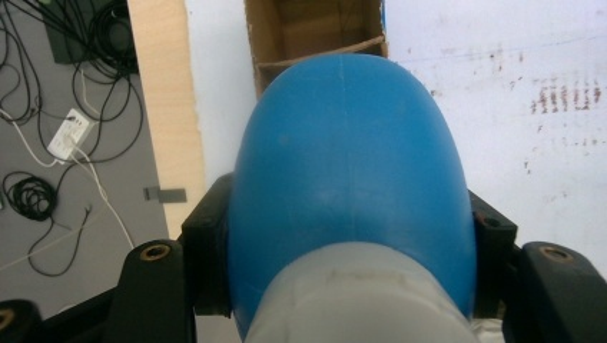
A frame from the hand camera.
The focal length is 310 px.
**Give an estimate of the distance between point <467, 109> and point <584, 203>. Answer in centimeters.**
18.5

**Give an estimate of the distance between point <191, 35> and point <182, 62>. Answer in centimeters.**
3.9

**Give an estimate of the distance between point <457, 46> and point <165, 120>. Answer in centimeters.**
39.5

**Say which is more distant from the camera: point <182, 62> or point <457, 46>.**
point <182, 62>

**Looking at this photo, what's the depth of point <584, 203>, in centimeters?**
37.6

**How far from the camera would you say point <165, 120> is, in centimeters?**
44.6

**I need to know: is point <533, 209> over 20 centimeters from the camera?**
Yes.

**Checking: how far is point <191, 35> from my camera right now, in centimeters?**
40.5

